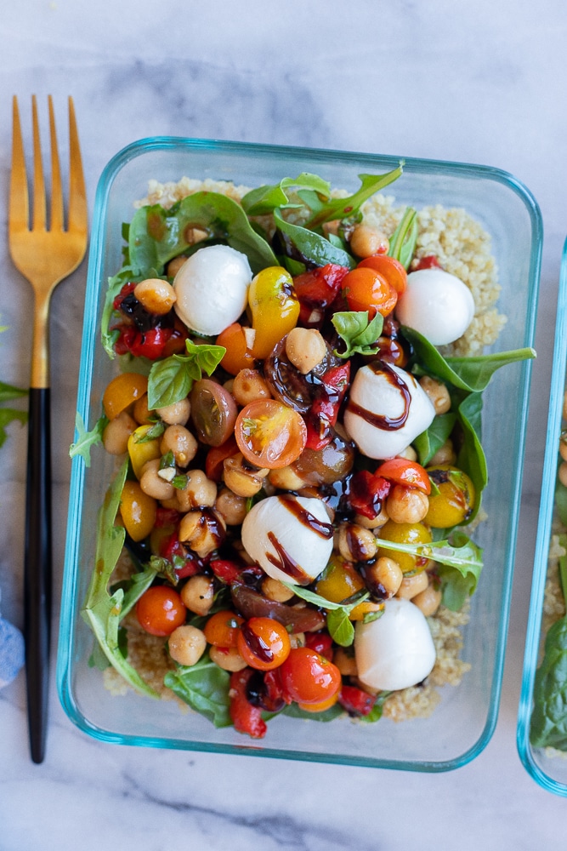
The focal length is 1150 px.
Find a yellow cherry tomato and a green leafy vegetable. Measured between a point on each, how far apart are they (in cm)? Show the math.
Yellow cherry tomato: at (272, 308), depth: about 35.2 cm
Green leafy vegetable: at (181, 374), depth: about 35.8 cm
Gap across the image: about 3.5 cm
Depth gap = 35.8 - 35.2 = 0.6 cm
Straight-line distance = sqrt(gap across the image^2 + depth gap^2) = sqrt(3.5^2 + 0.6^2) = 3.6 cm
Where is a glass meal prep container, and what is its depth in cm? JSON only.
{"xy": [500, 448], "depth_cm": 39.0}
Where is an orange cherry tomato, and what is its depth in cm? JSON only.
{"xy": [270, 433], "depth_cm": 34.1}
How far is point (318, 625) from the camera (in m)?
0.37
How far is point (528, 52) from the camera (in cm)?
41.0
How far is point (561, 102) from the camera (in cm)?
41.0
